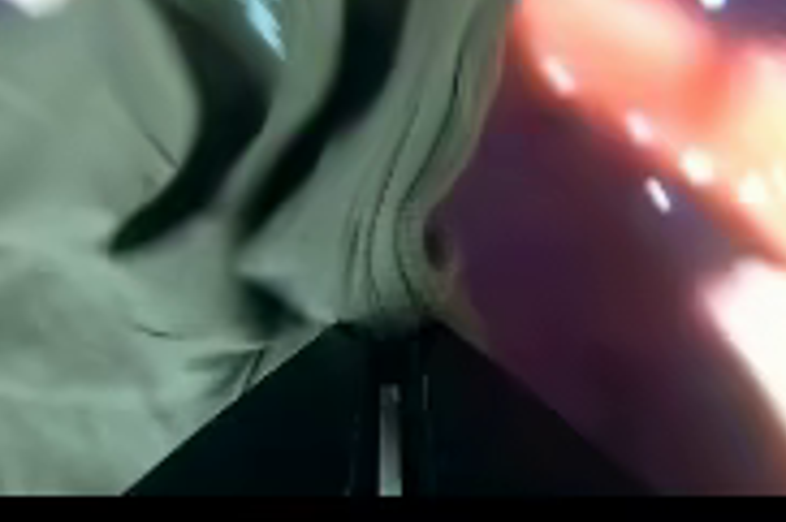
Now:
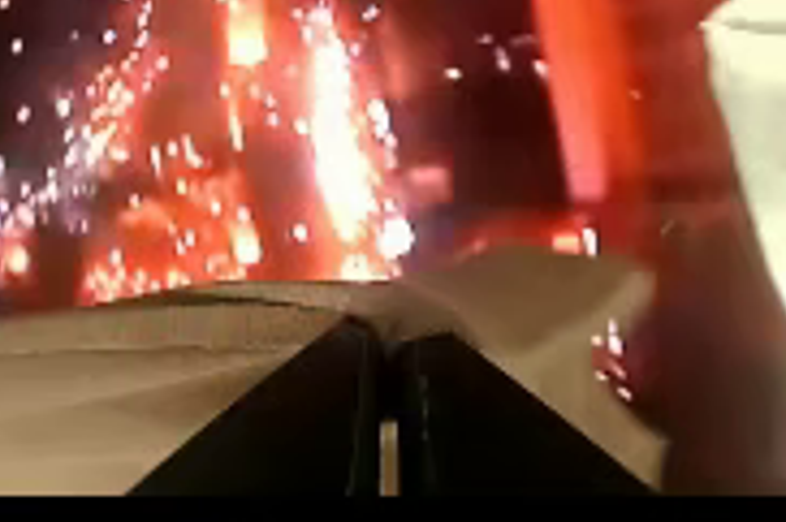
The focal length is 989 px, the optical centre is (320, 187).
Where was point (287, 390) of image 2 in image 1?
on the gripper
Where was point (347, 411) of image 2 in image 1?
on the gripper
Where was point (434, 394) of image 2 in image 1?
on the gripper
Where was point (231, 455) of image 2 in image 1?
on the gripper
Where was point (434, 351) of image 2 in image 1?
on the gripper
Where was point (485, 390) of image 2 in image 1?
on the gripper
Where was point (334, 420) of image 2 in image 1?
on the gripper
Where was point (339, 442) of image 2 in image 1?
on the gripper
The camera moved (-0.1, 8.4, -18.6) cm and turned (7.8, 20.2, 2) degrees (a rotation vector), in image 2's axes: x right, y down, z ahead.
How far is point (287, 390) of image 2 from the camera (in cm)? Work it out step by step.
Same point in image 1: it moves with the camera, so can't triangulate
Estimated depth ≈ 13.2 cm
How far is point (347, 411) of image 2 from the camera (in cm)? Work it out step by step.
Same point in image 1: it moves with the camera, so can't triangulate
Estimated depth ≈ 13.1 cm
